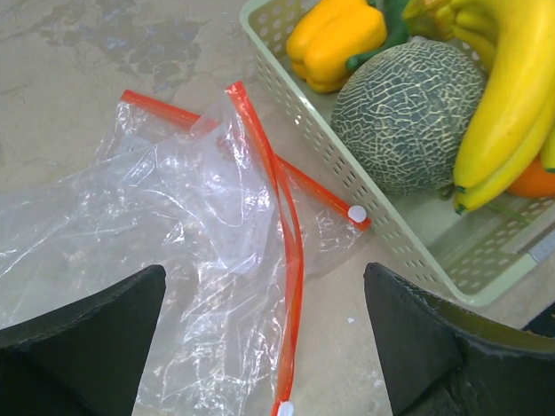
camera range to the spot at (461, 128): 22.9 cm.
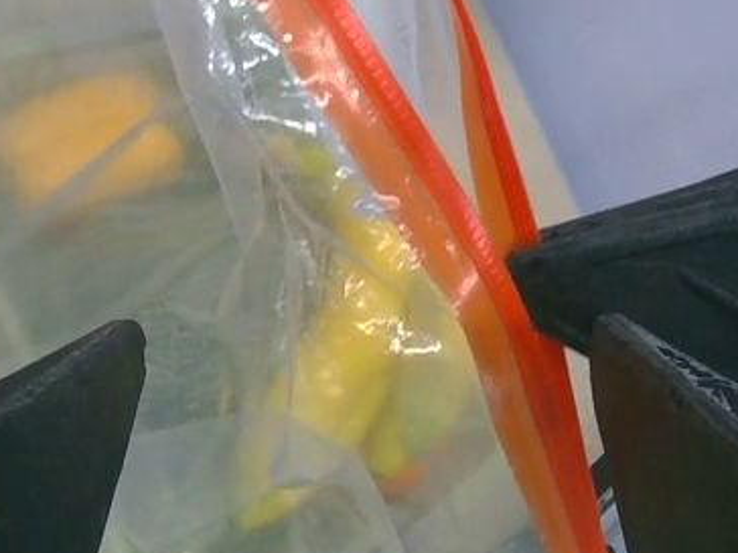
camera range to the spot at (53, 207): 39.8 cm.
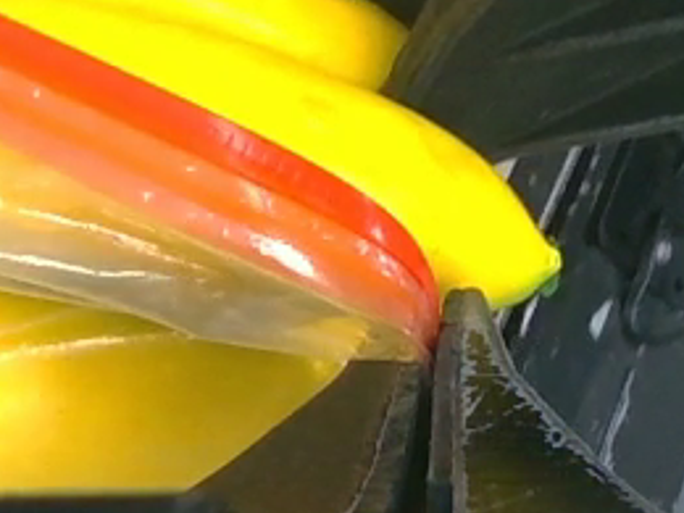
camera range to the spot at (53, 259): 13.3 cm.
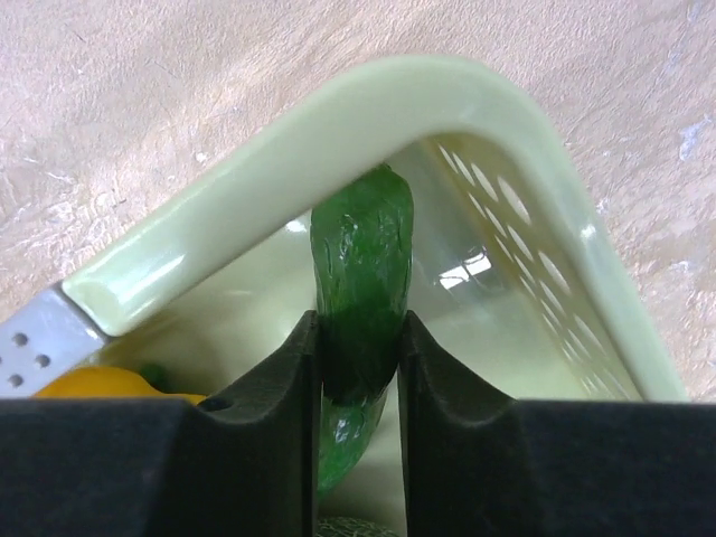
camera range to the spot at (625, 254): 14.6 cm.
